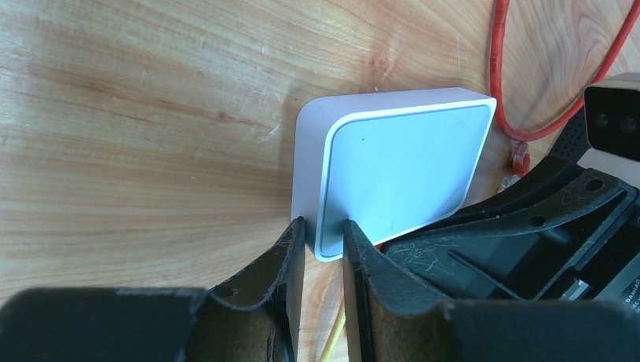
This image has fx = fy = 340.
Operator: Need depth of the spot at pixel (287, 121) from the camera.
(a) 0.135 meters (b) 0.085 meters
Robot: (a)
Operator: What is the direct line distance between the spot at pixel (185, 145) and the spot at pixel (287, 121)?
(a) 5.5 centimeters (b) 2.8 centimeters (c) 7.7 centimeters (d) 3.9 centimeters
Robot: (d)
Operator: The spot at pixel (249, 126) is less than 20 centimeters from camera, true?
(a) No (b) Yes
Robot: (b)
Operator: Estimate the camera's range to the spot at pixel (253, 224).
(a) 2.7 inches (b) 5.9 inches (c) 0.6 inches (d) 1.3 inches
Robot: (b)
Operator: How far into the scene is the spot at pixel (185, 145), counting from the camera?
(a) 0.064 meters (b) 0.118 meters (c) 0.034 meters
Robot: (b)
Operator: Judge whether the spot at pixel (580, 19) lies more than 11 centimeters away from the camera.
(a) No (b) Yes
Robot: (b)
